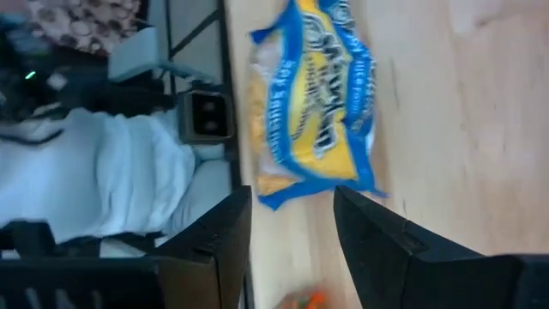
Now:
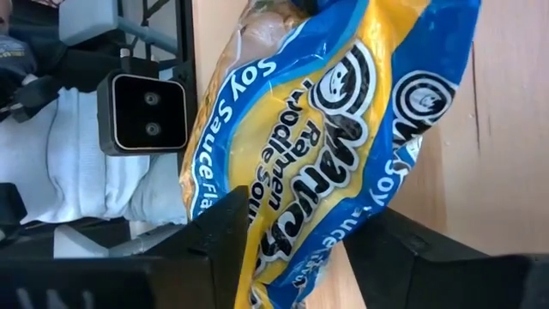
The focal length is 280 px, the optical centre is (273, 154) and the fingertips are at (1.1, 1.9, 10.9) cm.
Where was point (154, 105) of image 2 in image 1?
[211, 110]
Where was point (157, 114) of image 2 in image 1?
[213, 116]
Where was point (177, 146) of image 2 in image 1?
[226, 137]
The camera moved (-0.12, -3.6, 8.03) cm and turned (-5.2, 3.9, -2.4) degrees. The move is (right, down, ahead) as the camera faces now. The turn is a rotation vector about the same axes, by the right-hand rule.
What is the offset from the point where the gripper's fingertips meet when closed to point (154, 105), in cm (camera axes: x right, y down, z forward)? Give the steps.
Same point in image 1: (211, 110)
Lens distortion: small
With the camera's turn undone = (211, 110) rotated by (5.2, -3.9, 2.4) degrees = (192, 79)
Disparity in x = 192 - 154 = 38 px
Pixels from centre = 192 - 273 = -81 px
Depth = (focal length * move right - pixels from centre * move ahead) / disparity = (280 * (-0.12) - (-81) * 8.03) / 38 = (-33.6 - (-650.43)) / 38 = 616.83 / 38 = 16.2 cm
Right of the camera = (x - centre x) * depth / focal length = (154 - 273) * 16.2 / 280 = -6.9 cm
Down from the camera = (y - centre y) * depth / focal length = (105 - 154) * 16.2 / 280 = -2.8 cm
Offset = (right, down, depth) - fingertips = (-6.9, -2.8, 16.2) - (1.1, 1.9, 10.9) = (-8.0, -4.7, 5.3) cm
Would the fingertips close on that exact spot? no
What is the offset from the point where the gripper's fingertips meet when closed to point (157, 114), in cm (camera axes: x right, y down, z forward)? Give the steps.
Same point in image 1: (213, 116)
Lens distortion: small
With the camera's turn undone = (213, 116) rotated by (5.2, -3.9, 2.4) degrees = (194, 86)
Disparity in x = 194 - 157 = 37 px
Pixels from centre = 194 - 273 = -79 px
Depth = (focal length * move right - pixels from centre * move ahead) / disparity = (280 * (-0.12) - (-79) * 8.03) / 37 = (-33.6 - (-634.37)) / 37 = 600.77 / 37 = 16.2 cm
Right of the camera = (x - centre x) * depth / focal length = (157 - 273) * 16.2 / 280 = -6.7 cm
Down from the camera = (y - centre y) * depth / focal length = (114 - 154) * 16.2 / 280 = -2.3 cm
Offset = (right, down, depth) - fingertips = (-6.7, -2.3, 16.2) - (1.1, 1.9, 10.9) = (-7.8, -4.2, 5.3) cm
Would the fingertips close on that exact spot? no
